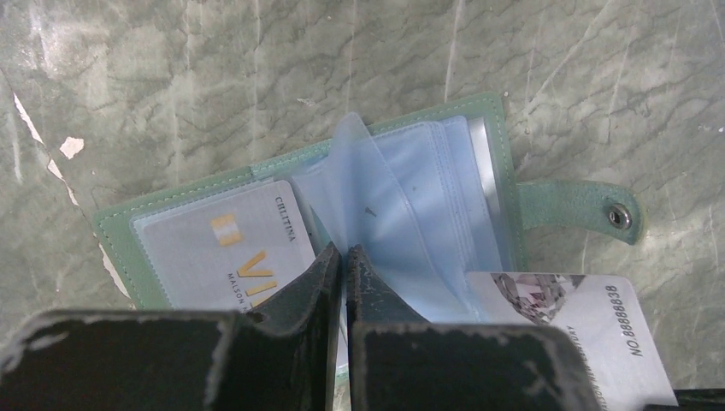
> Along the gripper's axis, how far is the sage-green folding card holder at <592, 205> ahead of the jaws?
0.009 meters from the fingertips.
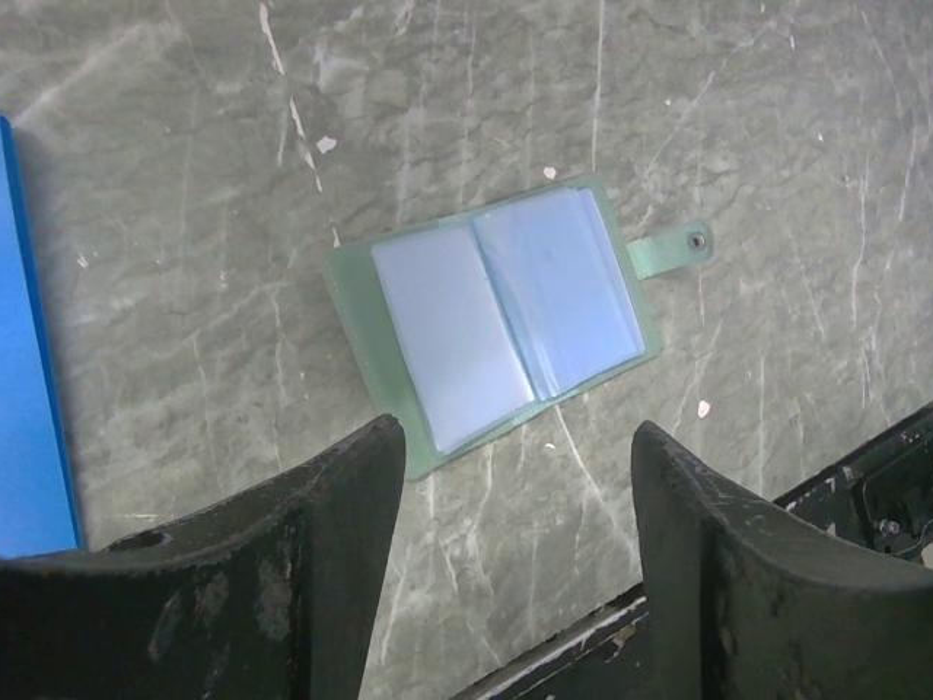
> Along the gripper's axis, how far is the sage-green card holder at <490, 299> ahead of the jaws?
0.120 meters from the fingertips.
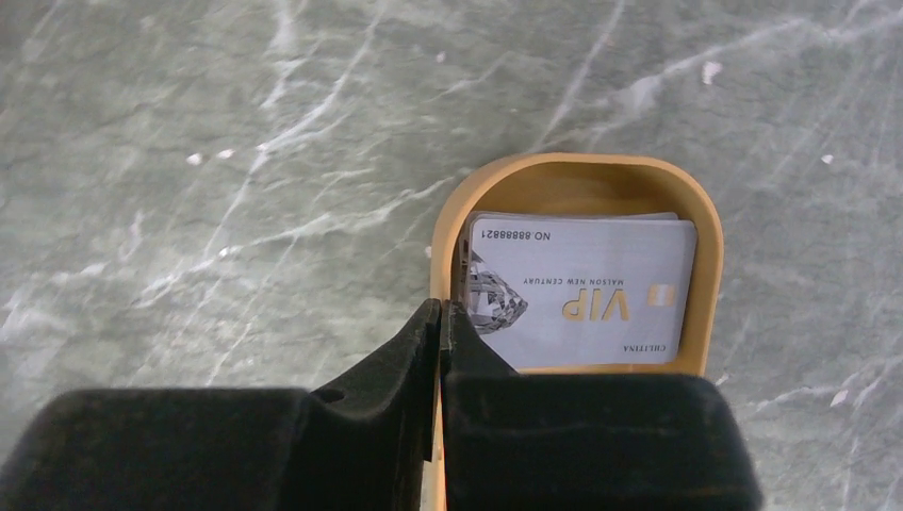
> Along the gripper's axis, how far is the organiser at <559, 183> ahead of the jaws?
0.058 meters from the fingertips.
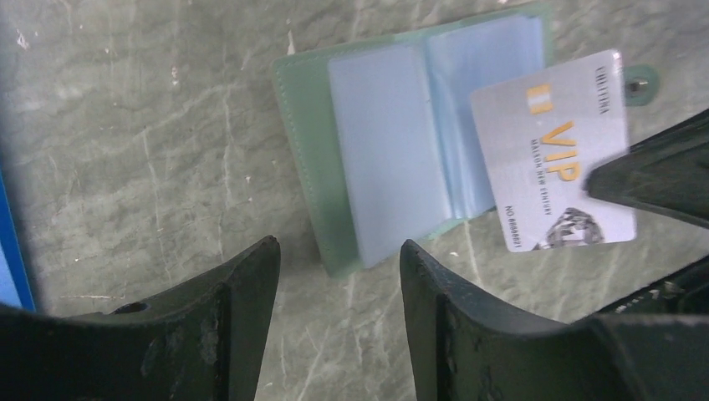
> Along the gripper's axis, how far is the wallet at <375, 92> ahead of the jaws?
0.058 meters from the fingertips.
